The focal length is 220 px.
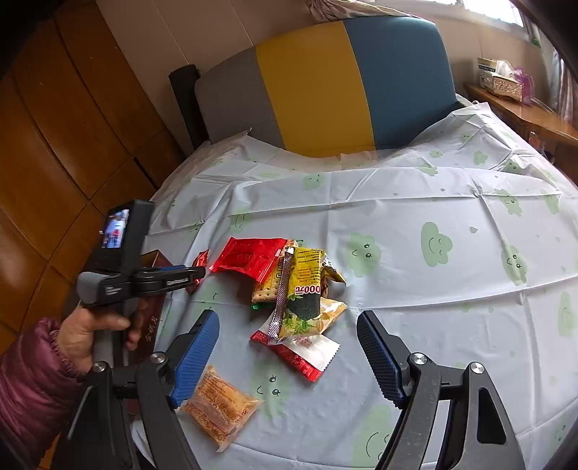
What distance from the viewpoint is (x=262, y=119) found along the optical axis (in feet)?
2.675

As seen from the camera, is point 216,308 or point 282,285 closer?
point 282,285

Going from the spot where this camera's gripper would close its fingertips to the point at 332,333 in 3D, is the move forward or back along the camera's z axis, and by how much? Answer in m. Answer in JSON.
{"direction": "forward", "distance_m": 0.088}

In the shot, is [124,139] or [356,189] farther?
[124,139]

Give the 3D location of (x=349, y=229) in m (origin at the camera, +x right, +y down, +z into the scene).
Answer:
(0.085, -0.032, 0.294)

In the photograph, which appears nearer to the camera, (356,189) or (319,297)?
(319,297)

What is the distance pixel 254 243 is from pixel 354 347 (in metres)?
0.177

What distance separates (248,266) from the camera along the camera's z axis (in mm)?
268

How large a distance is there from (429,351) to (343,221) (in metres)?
0.204

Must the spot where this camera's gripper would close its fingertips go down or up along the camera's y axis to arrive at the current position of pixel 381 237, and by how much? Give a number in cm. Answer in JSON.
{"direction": "up", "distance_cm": 5.6}

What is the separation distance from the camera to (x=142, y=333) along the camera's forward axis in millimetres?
256

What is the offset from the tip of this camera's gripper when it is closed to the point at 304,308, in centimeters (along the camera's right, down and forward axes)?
(1.5, 1.7, 7.8)

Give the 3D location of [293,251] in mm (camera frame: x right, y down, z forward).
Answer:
(7, -2, 264)

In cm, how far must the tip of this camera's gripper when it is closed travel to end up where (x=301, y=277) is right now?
10.3

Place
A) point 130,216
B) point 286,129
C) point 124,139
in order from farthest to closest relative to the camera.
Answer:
point 124,139 → point 286,129 → point 130,216

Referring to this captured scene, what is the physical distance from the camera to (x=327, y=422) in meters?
0.159

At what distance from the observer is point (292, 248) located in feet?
0.879

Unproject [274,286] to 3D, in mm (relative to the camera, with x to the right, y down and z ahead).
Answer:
(-16, 39, 255)

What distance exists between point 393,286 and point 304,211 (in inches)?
7.14

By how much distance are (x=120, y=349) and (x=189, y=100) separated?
120.2 centimetres

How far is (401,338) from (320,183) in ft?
0.938

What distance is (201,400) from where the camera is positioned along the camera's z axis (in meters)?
0.182

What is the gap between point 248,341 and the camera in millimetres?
239

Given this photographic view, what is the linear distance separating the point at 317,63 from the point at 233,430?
0.977m

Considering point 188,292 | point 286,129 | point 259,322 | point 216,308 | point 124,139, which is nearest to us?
point 259,322

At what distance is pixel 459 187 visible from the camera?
0.267 meters

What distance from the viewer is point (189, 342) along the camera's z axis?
8.3 cm
